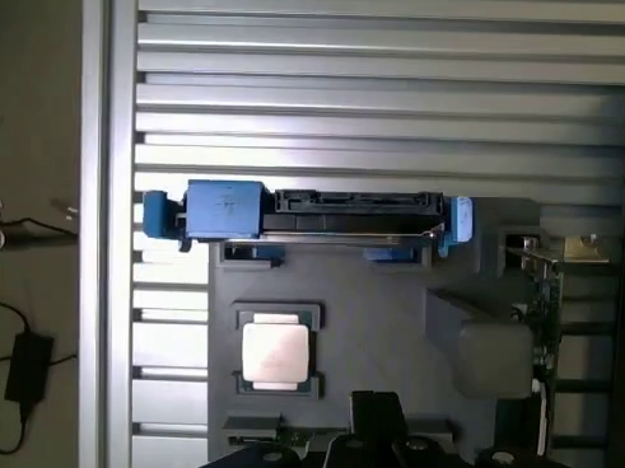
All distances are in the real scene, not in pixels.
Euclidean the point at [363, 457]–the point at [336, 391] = 234mm
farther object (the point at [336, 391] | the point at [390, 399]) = the point at [336, 391]
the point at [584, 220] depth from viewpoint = 324mm
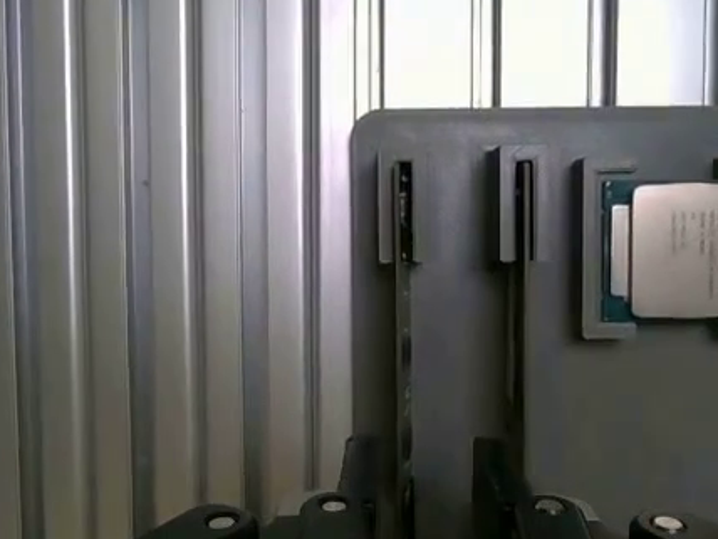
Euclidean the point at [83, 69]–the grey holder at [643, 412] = 225mm
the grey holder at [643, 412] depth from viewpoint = 221mm
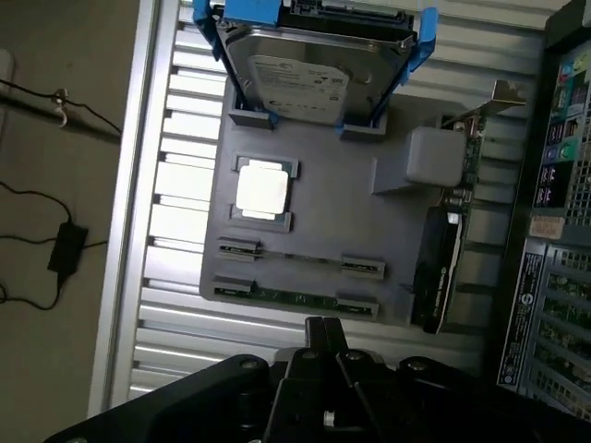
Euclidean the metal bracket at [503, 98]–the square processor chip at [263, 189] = 187mm
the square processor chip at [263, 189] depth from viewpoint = 314mm
